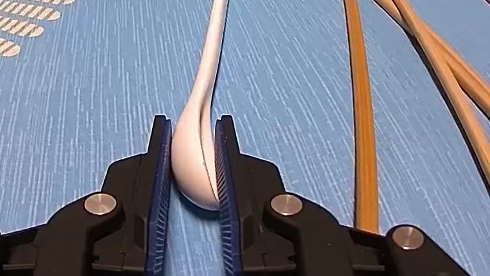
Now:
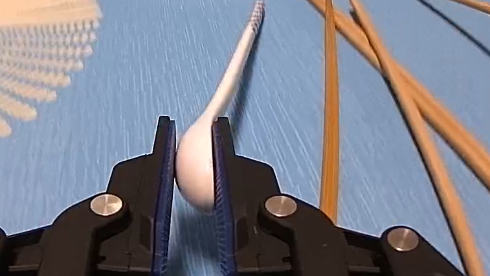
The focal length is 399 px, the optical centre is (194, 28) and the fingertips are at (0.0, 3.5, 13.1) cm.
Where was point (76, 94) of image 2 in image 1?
[67, 30]
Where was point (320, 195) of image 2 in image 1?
[354, 152]
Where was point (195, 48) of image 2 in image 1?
out of view
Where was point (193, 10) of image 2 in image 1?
out of view
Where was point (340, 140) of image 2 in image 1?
[370, 94]
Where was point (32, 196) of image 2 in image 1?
[13, 146]
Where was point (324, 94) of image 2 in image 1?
[348, 44]
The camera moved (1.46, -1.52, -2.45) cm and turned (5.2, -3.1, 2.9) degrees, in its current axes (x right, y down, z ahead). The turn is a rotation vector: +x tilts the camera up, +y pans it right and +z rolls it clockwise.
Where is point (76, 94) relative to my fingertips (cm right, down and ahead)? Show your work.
Same point in image 1: (67, 30)
Lens distortion: too large to triangulate
Estimated depth ≈ 20.7 cm
Right of the camera ≈ -6.4 cm
Down from the camera ≈ 3.6 cm
From the fingertips = (right, down, depth) - fingertips = (-6.4, 3.6, 20.7) - (0.0, 3.5, 13.1) = (-6.4, 0.1, 7.6) cm
Would the fingertips close on that exact spot? no
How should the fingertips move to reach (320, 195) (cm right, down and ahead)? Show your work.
Same point in image 1: (354, 152)
Lens distortion: large, but it has little effect on this depth
Corrected for the turn = (354, 152) rotated by (-5.2, 3.1, -2.9) degrees = (393, 187)
Parallax in x = 393 - 320 = 73 px
Pixels from centre = 393 - 194 = 199 px
Depth = (focal length × move right - pixels from centre × move ahead) / parallax = (399 × 1.46 - 199 × (-2.45)) / 73 = (582.54 - (-487.55)) / 73 = 1070.09 / 73 = 14.7 cm
Right of the camera ≈ 5.1 cm
Down from the camera ≈ 6.8 cm
From the fingertips = (right, down, depth) - fingertips = (5.1, 6.8, 14.7) - (0.0, 3.5, 13.1) = (5.1, 3.3, 1.6) cm
Would the fingertips close on that exact spot? no
